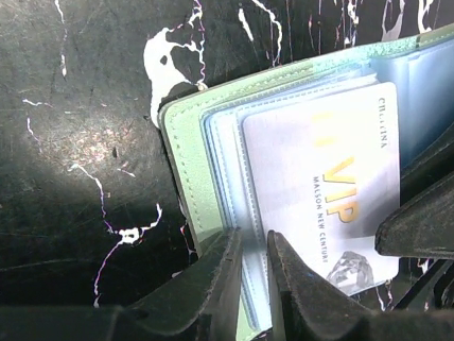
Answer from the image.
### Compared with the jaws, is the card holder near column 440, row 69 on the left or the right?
right

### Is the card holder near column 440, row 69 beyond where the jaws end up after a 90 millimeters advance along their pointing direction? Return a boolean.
false

